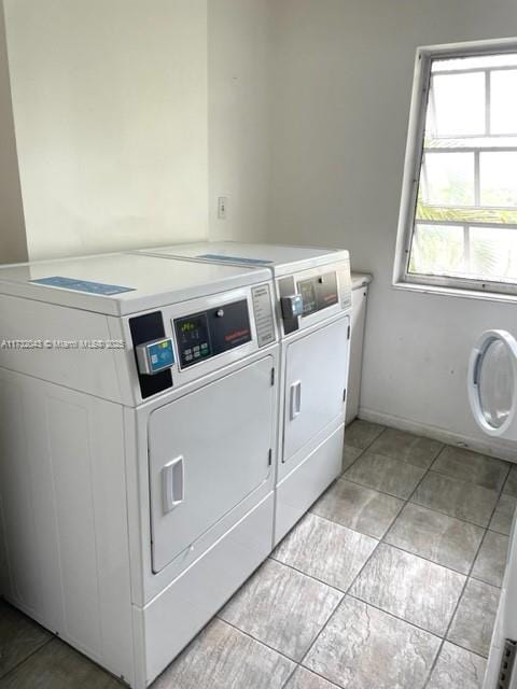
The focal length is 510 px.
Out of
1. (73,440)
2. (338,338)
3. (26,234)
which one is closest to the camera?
(73,440)

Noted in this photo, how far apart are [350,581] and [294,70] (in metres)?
2.80

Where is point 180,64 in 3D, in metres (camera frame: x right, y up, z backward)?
(-0.34, 1.21, -2.21)

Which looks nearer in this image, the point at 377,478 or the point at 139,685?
the point at 139,685

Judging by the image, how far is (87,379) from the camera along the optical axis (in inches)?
50.9

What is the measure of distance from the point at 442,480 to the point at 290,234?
1752 millimetres

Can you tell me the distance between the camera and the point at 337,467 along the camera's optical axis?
2.65 meters

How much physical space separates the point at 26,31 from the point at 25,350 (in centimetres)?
99

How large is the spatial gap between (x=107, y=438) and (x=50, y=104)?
1.13m

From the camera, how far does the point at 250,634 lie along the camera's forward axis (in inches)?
68.5

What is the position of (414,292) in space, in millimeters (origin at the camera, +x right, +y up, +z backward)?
(920, 309, -3037)

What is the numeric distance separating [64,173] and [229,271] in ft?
2.24

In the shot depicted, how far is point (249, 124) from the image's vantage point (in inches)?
120

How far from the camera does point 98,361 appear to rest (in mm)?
1246

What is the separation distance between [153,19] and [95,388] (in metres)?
1.59

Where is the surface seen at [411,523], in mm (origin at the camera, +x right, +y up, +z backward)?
(707, -826, -2365)

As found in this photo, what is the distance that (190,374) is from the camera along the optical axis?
1.40 metres

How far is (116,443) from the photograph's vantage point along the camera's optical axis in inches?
50.9

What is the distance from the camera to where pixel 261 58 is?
3.05 metres

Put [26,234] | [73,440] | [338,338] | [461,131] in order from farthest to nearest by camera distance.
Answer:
[461,131] → [338,338] → [26,234] → [73,440]

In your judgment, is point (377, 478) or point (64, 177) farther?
point (377, 478)

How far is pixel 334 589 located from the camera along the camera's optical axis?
196 cm

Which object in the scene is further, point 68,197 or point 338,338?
point 338,338
